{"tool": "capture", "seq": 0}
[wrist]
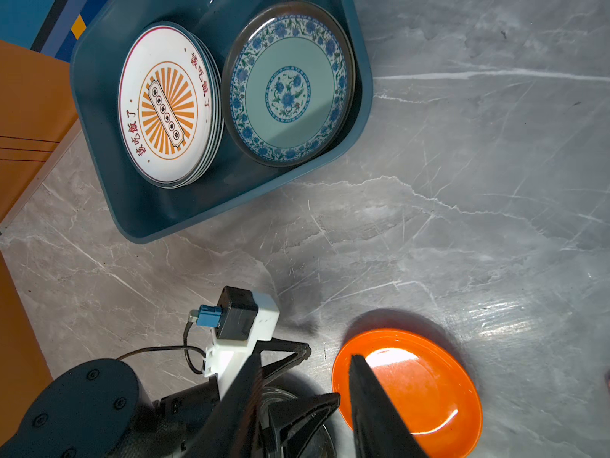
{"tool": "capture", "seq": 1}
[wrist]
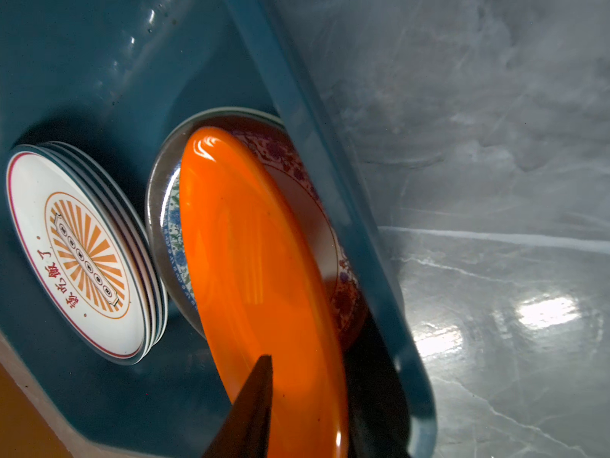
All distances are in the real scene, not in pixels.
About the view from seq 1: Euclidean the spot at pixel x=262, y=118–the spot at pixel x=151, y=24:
0.087 meters
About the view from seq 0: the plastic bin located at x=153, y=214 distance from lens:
0.370 meters
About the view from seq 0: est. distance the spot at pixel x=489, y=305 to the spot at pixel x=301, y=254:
0.200 meters
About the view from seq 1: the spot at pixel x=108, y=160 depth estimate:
0.197 meters
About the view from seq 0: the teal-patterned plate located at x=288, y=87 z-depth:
0.274 meters
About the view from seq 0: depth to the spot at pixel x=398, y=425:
0.065 meters
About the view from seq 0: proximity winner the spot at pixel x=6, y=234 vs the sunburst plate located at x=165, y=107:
The sunburst plate located at x=165, y=107
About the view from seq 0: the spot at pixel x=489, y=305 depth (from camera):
0.250 meters
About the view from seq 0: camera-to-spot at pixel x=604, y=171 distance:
0.202 meters
